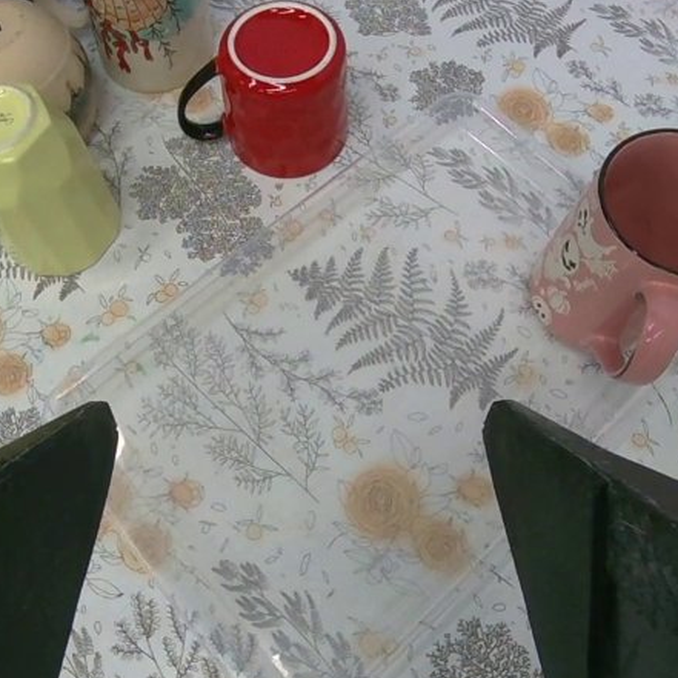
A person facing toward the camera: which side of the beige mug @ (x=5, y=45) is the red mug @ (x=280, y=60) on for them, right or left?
Left

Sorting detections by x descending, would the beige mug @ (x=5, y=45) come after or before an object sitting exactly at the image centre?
After

